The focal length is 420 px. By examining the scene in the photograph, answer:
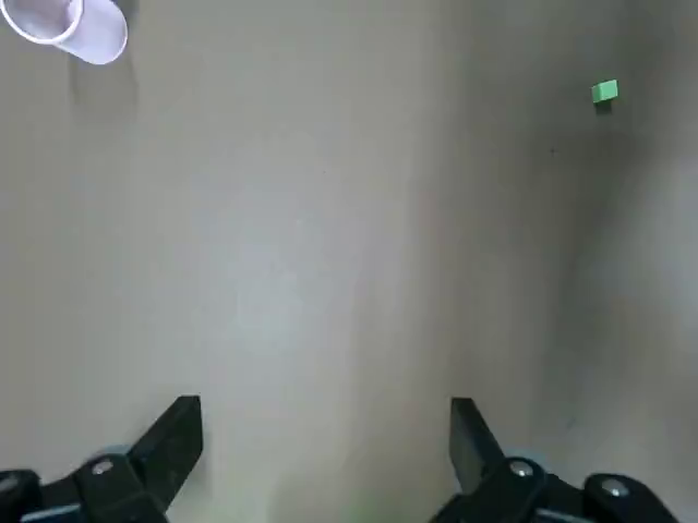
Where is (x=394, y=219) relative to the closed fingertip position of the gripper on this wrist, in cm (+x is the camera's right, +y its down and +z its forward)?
(6.7, -11.6, 42.1)

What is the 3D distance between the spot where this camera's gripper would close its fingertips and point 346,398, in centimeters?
49.4

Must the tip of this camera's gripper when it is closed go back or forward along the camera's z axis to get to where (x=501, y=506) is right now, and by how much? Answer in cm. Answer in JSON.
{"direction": "back", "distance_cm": 7.5}

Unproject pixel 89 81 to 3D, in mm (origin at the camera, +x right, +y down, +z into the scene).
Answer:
(-346, -247, 556)

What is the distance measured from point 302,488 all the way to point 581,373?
1.501 feet

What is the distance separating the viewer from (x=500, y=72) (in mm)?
537

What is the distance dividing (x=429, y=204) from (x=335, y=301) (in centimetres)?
18.7

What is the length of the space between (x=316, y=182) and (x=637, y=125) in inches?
16.67

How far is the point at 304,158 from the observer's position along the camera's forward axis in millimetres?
565

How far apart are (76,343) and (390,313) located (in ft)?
1.537

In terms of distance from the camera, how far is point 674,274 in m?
0.578

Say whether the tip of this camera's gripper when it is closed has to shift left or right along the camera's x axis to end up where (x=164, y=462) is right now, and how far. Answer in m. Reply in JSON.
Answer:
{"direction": "left", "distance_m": 0.042}

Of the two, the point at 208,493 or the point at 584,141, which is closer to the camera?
the point at 584,141

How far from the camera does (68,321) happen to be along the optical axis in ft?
2.031

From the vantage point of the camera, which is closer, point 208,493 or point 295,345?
point 295,345

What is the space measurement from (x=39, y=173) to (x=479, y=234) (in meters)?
0.611

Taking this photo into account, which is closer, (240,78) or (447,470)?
(240,78)

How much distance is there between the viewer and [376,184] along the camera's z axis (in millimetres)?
569

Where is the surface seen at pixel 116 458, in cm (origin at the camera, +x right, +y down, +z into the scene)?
(-5.7, 4.6, 10.1)

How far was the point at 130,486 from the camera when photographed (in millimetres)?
88

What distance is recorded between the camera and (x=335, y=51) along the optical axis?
1.767 ft

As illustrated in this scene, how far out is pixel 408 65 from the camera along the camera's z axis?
53.9 centimetres

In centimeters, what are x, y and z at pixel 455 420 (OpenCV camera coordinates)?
(3.3, 4.8, 13.2)

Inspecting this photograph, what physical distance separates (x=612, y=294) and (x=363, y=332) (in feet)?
1.154

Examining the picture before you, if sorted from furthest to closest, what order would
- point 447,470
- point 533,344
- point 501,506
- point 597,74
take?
1. point 447,470
2. point 533,344
3. point 597,74
4. point 501,506

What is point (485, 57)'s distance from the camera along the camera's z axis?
0.534m

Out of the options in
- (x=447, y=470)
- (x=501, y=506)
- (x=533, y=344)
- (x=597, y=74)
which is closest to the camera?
(x=501, y=506)
